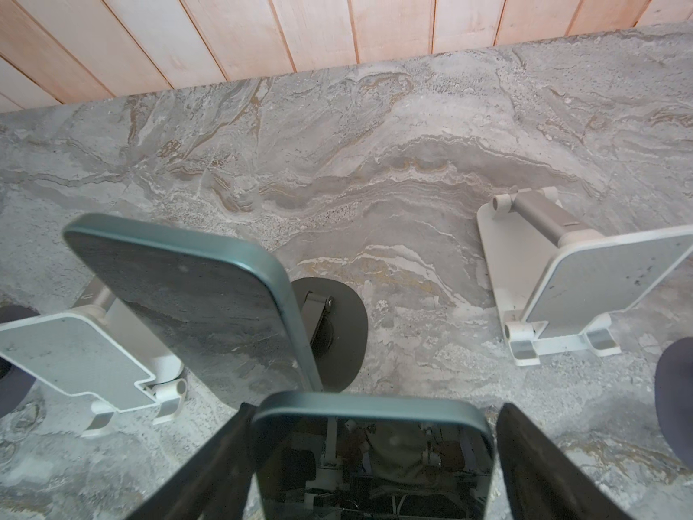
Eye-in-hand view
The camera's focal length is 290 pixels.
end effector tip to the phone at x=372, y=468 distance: 1.2cm
